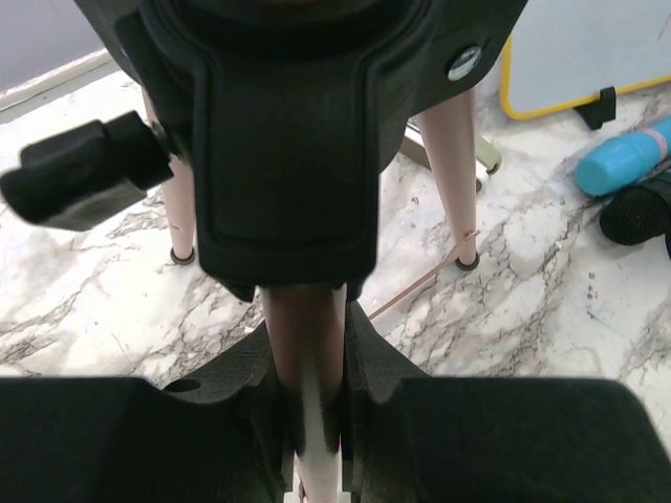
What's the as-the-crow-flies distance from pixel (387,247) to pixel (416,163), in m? 0.090
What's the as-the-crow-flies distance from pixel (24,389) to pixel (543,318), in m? 0.370
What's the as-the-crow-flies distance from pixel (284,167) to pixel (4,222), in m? 0.426
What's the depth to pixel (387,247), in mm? 361
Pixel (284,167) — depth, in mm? 49
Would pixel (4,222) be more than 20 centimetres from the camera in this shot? Yes
